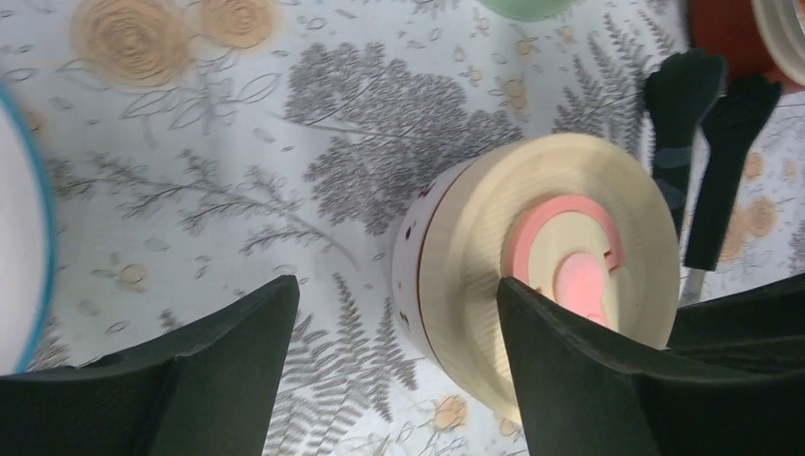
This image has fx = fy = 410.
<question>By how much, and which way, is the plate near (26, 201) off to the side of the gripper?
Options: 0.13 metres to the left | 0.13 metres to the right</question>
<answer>0.13 metres to the left</answer>
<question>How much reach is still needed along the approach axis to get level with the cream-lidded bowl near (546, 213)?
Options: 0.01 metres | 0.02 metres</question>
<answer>0.02 metres</answer>
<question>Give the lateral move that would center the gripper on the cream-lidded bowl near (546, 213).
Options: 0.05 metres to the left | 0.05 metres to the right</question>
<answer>0.05 metres to the right</answer>
